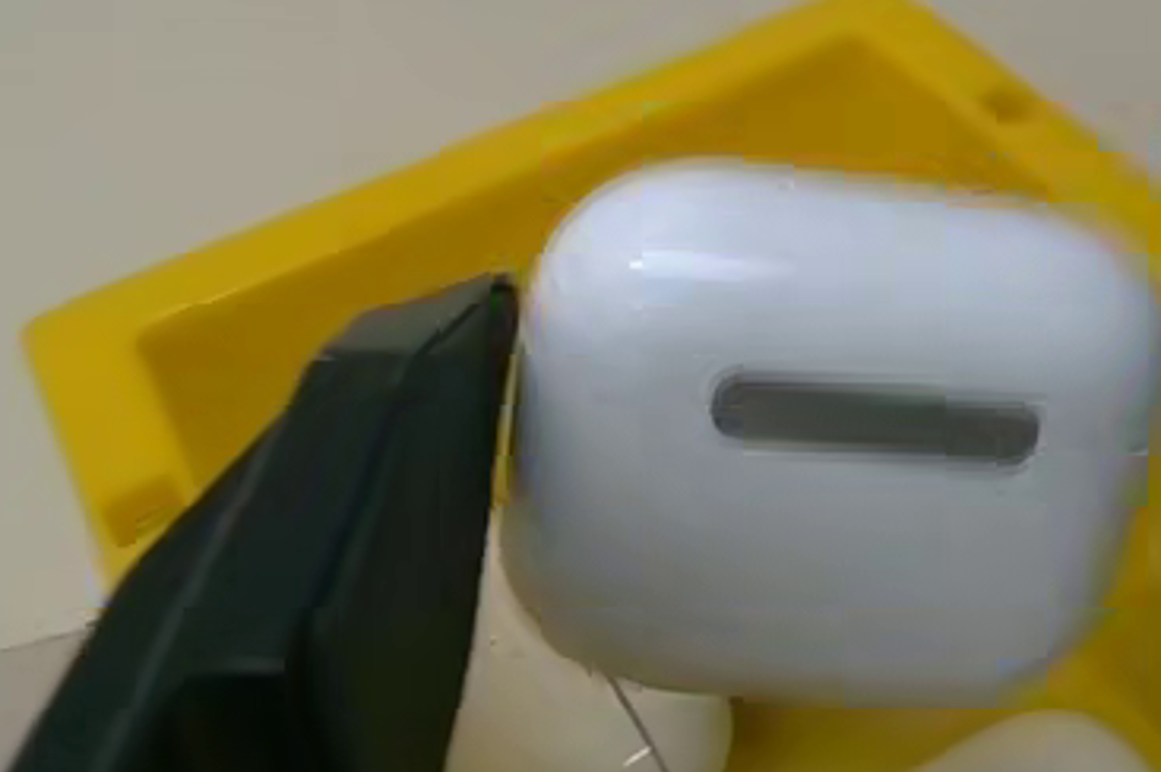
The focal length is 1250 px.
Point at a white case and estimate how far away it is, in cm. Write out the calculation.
Location: (824, 428)
Edge pixels: (521, 409), (1141, 469)
Span in pixels = √((1141 - 521)² + (469 - 409)²) = 623 px
Real span ≈ 4.6 cm
Depth = focal length · real span / span in pixels = 1250 · 4.6 / 623 = 9.2 cm
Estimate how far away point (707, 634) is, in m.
0.094
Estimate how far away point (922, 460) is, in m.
0.091
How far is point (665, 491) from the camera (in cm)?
9.0
